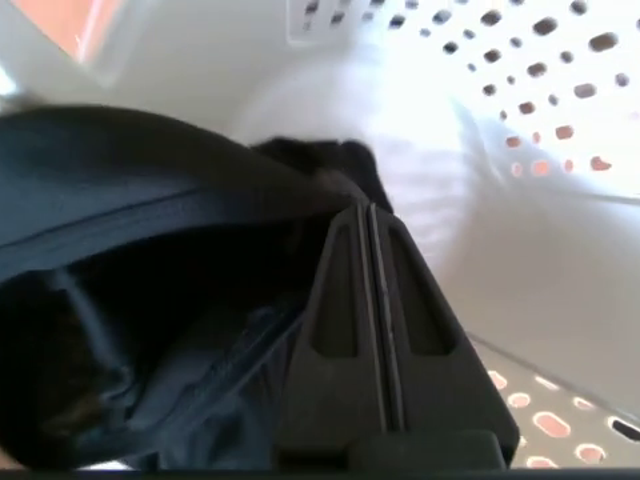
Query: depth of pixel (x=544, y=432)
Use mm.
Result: 292mm
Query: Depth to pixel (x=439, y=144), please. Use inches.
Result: 19.9in
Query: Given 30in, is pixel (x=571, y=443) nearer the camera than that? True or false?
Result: true
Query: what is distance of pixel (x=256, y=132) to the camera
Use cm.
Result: 47.5cm
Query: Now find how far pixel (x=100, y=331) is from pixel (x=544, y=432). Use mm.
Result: 289mm
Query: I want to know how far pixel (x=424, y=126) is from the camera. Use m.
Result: 0.502m
